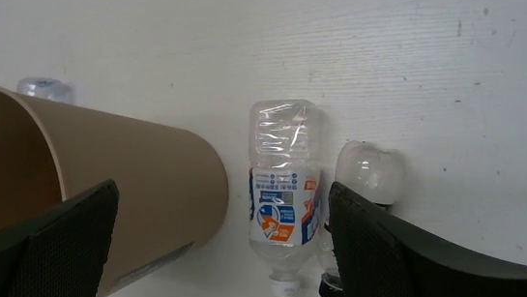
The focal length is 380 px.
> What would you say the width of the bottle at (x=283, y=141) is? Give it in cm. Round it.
7 cm
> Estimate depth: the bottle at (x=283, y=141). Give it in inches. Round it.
16 in
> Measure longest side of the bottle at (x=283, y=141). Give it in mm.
202 mm
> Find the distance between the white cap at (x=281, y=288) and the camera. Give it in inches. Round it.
15 in
